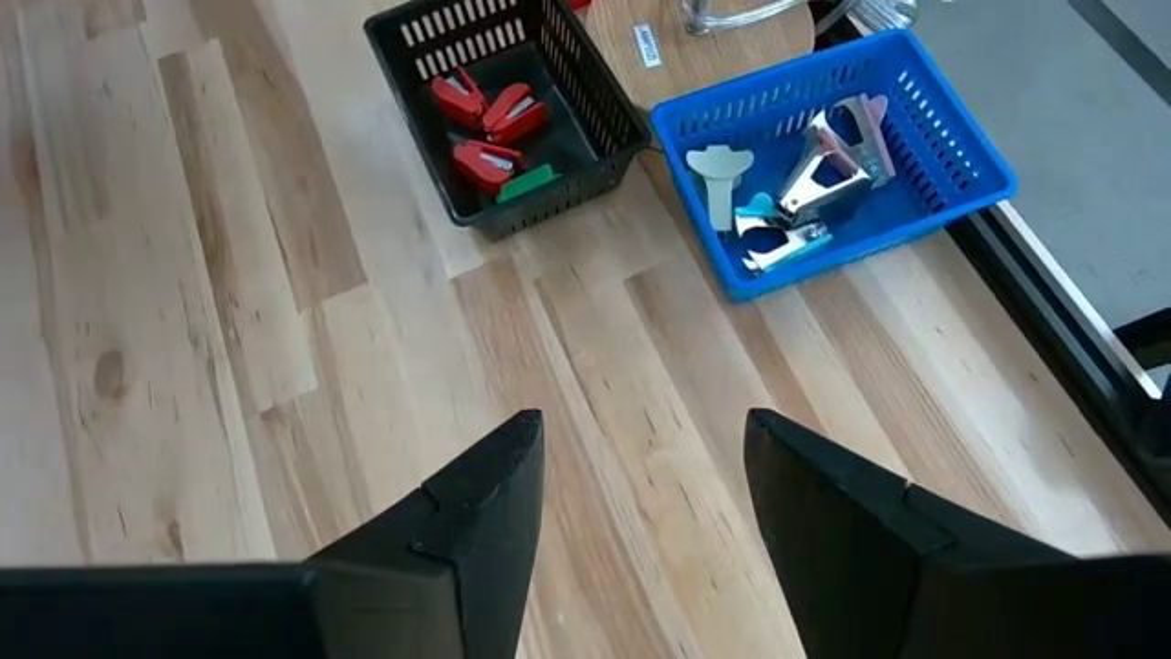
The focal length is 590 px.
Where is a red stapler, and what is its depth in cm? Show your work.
Pixel: (518, 112)
Endpoints: (483, 129), (535, 101)
Apparent span = √((535 - 483)² + (129 - 101)²) = 59 px
True span ≈ 3.7 cm
Depth = focal length × true span / apparent span = 590 × 3.7 / 59 = 37.0 cm
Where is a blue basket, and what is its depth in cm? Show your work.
Pixel: (751, 112)
Endpoints: (687, 208), (963, 106)
Apparent span = √((963 - 687)² + (208 - 106)²) = 294 px
True span ≈ 15.4 cm
Depth = focal length × true span / apparent span = 590 × 15.4 / 294 = 30.9 cm
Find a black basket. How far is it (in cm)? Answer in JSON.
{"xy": [515, 39], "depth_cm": 38.4}
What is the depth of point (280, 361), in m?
0.334
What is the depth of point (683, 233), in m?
0.350
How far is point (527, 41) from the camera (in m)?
0.388
